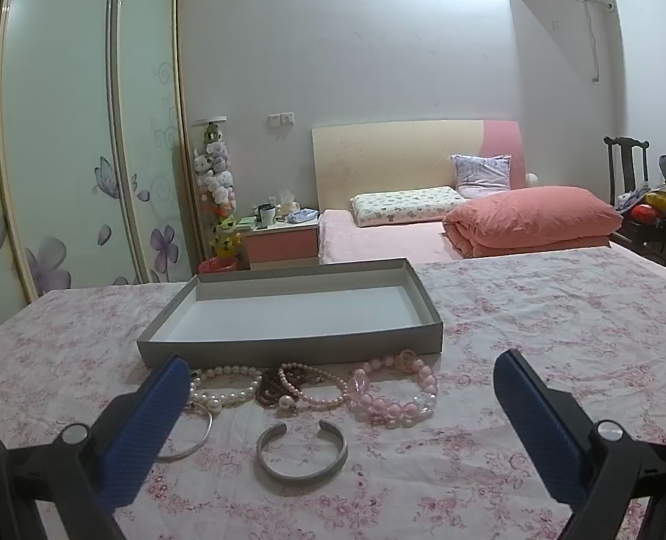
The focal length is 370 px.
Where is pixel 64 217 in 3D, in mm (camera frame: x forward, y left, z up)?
(1114, 1026, 187)

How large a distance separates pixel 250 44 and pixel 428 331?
2453 millimetres

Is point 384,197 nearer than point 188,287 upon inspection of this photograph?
No

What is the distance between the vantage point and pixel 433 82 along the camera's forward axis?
2208 mm

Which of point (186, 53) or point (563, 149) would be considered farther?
point (563, 149)

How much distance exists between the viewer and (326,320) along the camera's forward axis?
44.9 cm

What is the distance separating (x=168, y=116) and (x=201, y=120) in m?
0.222

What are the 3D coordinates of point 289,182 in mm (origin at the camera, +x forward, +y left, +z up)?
(2415, 295, 589)

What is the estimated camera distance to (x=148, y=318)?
489 millimetres

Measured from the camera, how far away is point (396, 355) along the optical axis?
351 millimetres

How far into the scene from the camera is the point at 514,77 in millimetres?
2182

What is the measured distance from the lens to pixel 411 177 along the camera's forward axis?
2.345m

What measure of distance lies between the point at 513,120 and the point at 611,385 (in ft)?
8.479

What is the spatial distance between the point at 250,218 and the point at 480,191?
1.480 metres

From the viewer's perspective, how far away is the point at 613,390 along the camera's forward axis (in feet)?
0.799

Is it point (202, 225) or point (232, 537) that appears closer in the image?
point (232, 537)

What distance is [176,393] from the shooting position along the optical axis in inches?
3.88

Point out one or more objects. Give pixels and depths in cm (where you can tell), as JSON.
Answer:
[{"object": "dark red bead bracelet", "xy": [270, 386]}, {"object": "open silver cuff", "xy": [301, 455], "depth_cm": 24.9}, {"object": "pink bead bracelet", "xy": [393, 389]}, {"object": "white pearl bracelet", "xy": [220, 386]}, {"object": "shallow grey box", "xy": [286, 343], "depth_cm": 34.8}]
